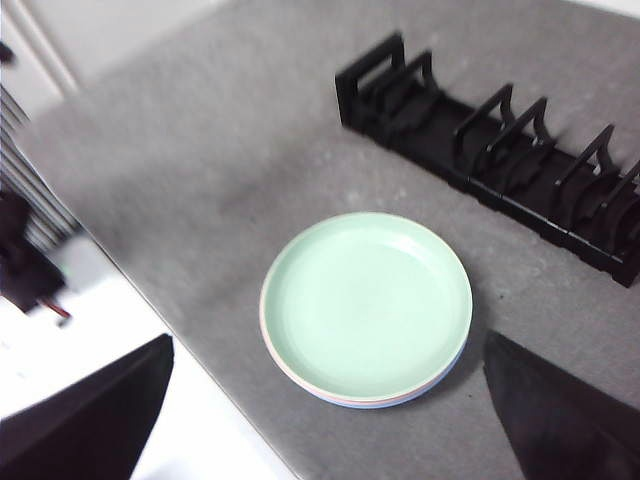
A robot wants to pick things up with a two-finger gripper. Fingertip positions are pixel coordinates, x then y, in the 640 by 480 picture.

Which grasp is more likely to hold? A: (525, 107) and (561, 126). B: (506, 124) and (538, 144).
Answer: B

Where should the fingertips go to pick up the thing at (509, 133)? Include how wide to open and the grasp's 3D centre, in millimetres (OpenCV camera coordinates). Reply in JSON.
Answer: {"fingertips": [[482, 139], [525, 161]], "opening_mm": 54, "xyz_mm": [195, -98, 502]}

